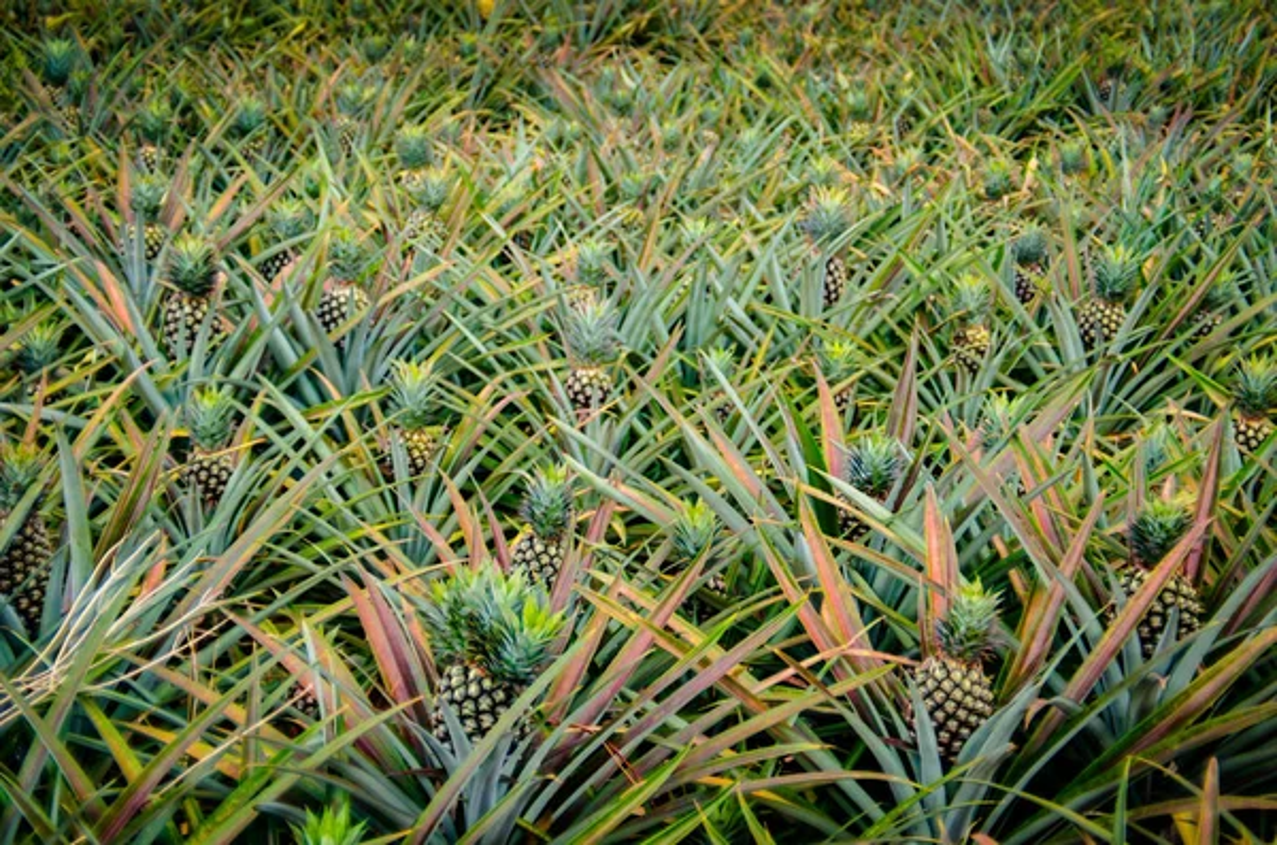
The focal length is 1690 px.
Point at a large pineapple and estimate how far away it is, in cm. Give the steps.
Position in the image: (960, 669)
Edge pixels: (946, 758), (975, 580)
Size in pixels = √((975 - 946)² + (758 - 580)²) = 180 px
Actual size ≈ 25.6 cm
Distance from the camera = focal length × actual size / size in pixels = 1690 × 25.6 / 180 = 240.4 cm
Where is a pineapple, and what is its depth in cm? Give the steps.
Position in the image: (486, 645)
Edge pixels: (450, 743), (503, 575)
Size in pixels = √((503 - 450)² + (743 - 575)²) = 176 px
Actual size ≈ 23.5 cm
Distance from the camera = focal length × actual size / size in pixels = 1690 × 23.5 / 176 = 225.7 cm
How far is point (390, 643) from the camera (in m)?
2.45
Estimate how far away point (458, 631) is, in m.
2.25
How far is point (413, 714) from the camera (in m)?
2.42
